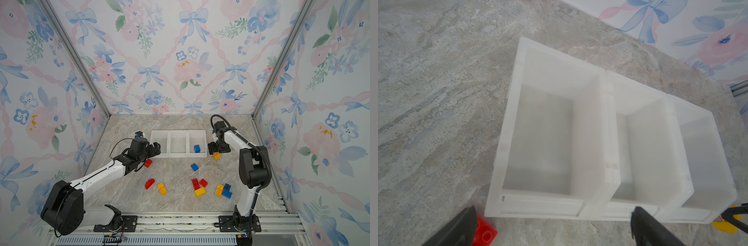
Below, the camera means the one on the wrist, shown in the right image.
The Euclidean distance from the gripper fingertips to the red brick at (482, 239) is 11.5 centimeters.
